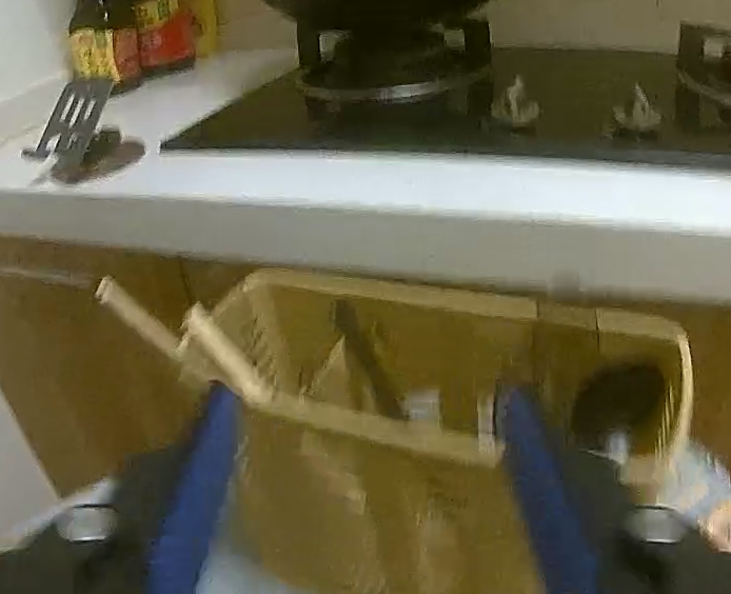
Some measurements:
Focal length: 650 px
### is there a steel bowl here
Nope

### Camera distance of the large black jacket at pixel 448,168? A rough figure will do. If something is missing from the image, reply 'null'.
null

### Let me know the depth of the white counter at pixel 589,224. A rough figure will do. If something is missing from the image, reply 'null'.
14 inches

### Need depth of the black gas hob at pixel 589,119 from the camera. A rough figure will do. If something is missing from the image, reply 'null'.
20 inches

